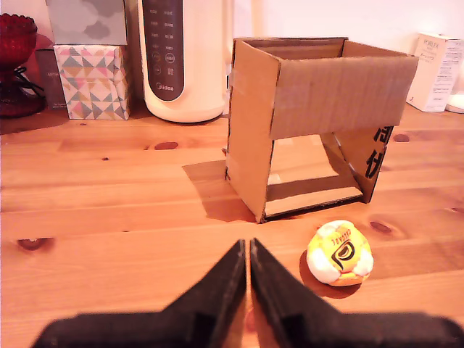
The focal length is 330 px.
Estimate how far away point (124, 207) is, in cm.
36.8
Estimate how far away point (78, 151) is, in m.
0.473
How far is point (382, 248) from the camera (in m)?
0.330
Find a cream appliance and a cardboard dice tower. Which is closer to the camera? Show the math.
Cream appliance: at (185, 34), depth ≈ 50.5 cm
Cardboard dice tower: at (317, 103), depth ≈ 30.8 cm
Compare the depths: 30.8 < 50.5
Closer to the camera: cardboard dice tower
